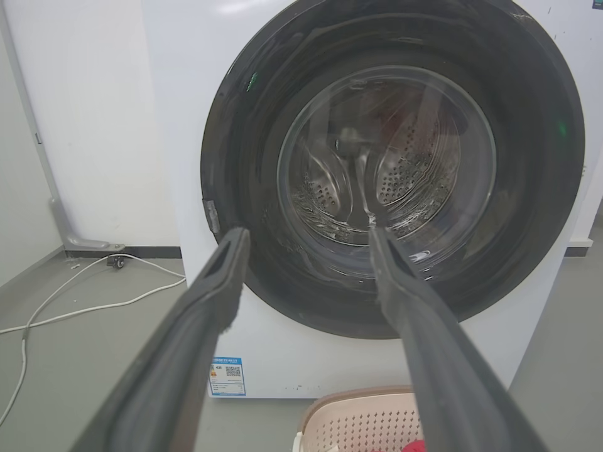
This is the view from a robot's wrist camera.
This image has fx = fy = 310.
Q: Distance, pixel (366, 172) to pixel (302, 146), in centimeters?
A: 10.8 centimeters.
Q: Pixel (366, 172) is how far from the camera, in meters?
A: 0.469 meters.
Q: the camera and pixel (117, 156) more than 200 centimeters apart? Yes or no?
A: No.
